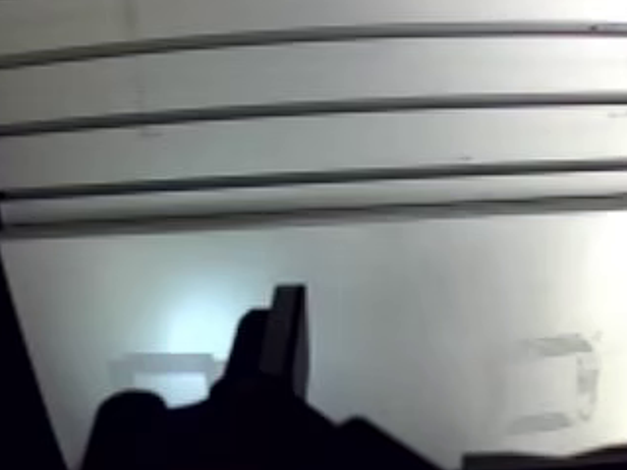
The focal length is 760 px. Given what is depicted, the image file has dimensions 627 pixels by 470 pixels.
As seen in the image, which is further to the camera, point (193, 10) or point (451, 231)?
point (451, 231)

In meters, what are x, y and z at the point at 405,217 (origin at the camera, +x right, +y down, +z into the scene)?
(0.065, -0.012, 0.529)

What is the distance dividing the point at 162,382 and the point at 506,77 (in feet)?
1.154

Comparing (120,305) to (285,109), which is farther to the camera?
(120,305)

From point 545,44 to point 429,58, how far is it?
0.261 feet

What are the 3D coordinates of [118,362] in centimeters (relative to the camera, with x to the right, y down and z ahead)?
(-15.5, 10.2, 58.3)

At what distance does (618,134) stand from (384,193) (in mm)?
174

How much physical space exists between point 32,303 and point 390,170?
0.956 feet

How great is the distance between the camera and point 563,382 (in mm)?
593

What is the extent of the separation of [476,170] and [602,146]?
94mm

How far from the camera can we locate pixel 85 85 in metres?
0.496

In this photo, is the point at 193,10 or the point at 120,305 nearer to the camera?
the point at 193,10

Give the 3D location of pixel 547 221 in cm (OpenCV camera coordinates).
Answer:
(16.8, -0.9, 52.7)

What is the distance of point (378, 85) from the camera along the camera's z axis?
493 millimetres

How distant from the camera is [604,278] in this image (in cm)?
54.8

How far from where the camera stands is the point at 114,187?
0.532 meters

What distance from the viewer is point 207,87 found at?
496 millimetres

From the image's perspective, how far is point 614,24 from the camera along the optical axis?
18.60 inches

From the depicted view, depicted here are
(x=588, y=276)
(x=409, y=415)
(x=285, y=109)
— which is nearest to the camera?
(x=285, y=109)

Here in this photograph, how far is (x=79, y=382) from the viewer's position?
59.2 centimetres

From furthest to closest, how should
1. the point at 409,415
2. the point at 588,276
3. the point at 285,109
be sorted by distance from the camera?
the point at 409,415 → the point at 588,276 → the point at 285,109

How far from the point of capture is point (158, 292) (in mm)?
553

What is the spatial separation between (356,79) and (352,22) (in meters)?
0.039
